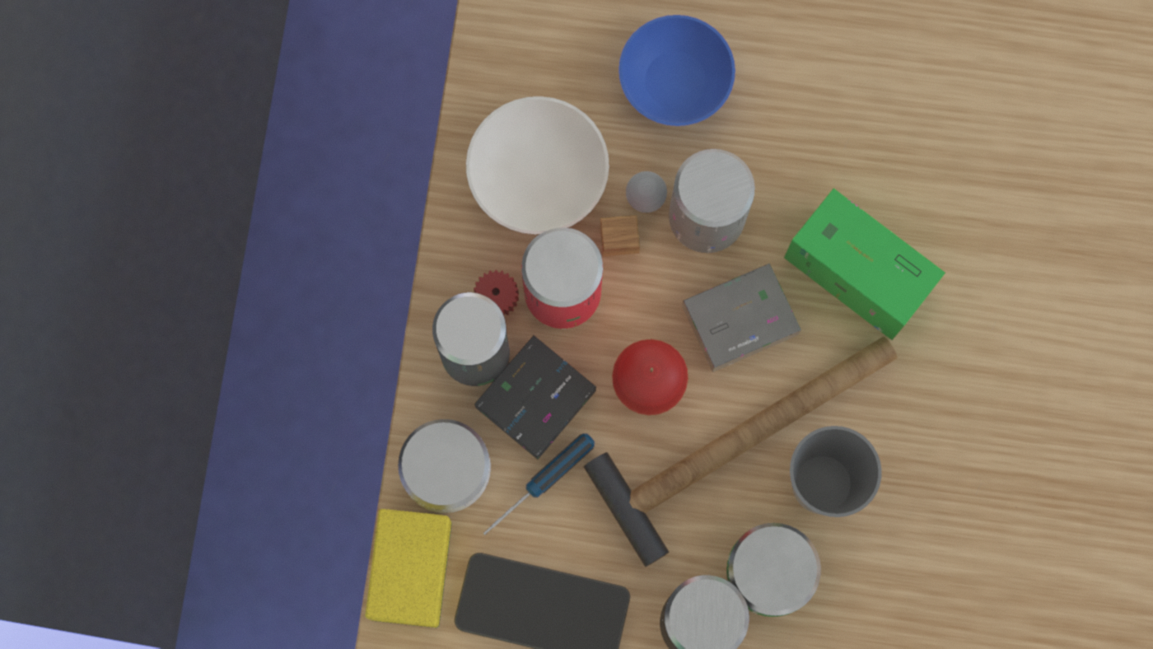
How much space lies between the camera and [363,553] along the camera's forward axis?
2773 mm

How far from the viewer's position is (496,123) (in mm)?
1891

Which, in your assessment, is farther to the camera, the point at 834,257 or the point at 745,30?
the point at 745,30

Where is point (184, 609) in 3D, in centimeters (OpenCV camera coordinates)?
(-55.4, 40.2, 275.7)

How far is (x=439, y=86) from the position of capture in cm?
291.2

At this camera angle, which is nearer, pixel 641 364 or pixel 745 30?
pixel 641 364

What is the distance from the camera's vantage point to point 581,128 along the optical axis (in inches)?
74.52

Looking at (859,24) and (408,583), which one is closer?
(408,583)

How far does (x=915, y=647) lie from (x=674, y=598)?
257mm

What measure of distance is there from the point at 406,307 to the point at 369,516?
1.012 ft

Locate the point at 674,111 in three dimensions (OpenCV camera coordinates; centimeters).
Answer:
(9.5, -20.8, 191.0)

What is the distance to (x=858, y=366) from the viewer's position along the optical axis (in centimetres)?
184.1

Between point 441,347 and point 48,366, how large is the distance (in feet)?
1.506

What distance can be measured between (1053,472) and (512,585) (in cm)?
52.2

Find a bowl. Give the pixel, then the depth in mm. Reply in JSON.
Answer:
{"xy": [677, 70], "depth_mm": 1921}

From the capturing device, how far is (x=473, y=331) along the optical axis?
174.8 cm

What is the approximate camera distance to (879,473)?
175.0 centimetres

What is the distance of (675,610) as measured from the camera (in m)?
1.711
